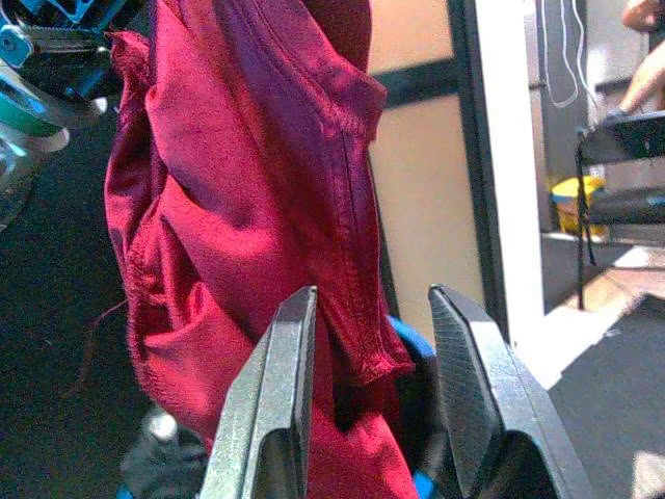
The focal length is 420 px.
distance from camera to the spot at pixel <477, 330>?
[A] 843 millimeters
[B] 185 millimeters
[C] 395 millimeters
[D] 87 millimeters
D
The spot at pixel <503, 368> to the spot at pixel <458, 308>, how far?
20 millimeters
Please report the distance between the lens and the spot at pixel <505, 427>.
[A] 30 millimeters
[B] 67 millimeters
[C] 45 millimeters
B
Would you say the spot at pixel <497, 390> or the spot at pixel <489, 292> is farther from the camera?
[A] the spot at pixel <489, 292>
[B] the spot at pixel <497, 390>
A
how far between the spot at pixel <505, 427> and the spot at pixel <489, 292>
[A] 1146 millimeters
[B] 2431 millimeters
A
